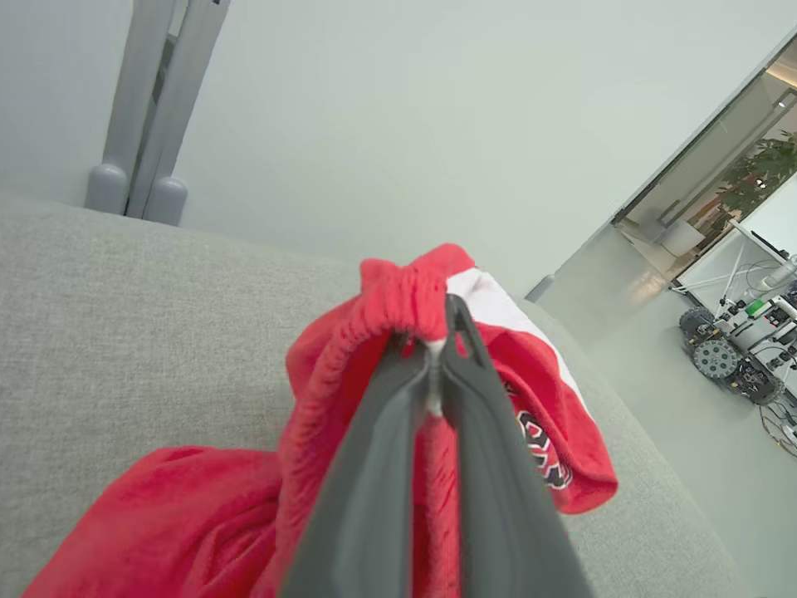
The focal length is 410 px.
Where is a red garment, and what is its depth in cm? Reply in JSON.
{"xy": [191, 528], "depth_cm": 15.2}
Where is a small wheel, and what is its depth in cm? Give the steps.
Position in the image: (715, 358)
Endpoints: (699, 370), (732, 346)
Apparent span = sqrt((732 - 699)**2 + (370 - 346)**2) = 41 px
Physical span ~ 21.1 cm
Distance from the camera = focal length * physical span / apparent span = 410 * 21.1 / 41 = 211.0 cm
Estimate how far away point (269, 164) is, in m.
0.58
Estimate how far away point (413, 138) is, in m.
0.64
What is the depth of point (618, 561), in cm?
30.4
